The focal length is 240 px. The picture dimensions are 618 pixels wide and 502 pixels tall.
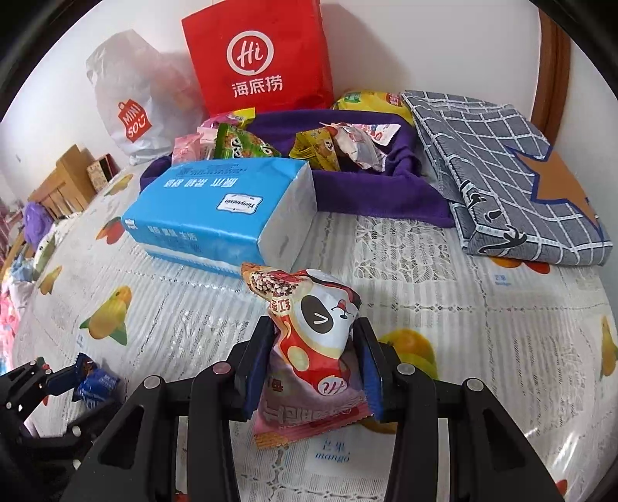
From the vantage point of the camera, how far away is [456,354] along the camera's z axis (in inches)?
4.71

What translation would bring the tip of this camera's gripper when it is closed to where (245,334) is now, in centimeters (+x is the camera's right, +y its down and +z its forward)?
(-4.5, 1.0, 1.5)

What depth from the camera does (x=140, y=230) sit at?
0.522 feet

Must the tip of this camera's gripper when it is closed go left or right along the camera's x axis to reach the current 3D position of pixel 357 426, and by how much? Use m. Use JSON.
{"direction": "right", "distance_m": 0.021}

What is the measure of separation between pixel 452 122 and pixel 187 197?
37.0 centimetres

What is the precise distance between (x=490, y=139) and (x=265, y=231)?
35.3 centimetres

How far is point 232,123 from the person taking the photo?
268 mm

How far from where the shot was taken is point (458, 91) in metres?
0.314

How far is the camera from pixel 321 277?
105mm

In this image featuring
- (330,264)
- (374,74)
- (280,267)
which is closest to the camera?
(280,267)

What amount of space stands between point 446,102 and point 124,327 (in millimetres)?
513

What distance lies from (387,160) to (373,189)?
0.159 feet

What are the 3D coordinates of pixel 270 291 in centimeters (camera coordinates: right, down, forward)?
(-1.7, 1.2, 9.6)

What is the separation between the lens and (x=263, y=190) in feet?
0.459

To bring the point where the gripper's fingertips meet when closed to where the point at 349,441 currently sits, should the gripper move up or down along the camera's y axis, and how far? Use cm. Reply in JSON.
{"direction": "down", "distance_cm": 5.4}

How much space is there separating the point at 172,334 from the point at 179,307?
0.94 inches

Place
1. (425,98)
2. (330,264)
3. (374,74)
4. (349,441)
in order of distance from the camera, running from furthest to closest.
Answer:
(374,74)
(425,98)
(330,264)
(349,441)

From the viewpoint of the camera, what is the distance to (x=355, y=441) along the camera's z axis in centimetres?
9.4

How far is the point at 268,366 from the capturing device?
0.089 metres

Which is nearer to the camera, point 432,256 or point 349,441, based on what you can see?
point 349,441

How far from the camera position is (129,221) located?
154 millimetres

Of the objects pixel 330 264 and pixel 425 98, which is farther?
pixel 425 98

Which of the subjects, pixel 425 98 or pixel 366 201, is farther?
pixel 425 98

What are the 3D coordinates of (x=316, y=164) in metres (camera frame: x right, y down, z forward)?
(0.003, -0.092, 0.210)

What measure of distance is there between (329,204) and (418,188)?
0.079 metres

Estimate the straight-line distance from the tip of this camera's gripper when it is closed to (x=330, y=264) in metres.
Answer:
0.057

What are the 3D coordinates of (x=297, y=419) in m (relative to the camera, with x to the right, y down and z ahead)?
(-0.007, 0.066, 0.085)
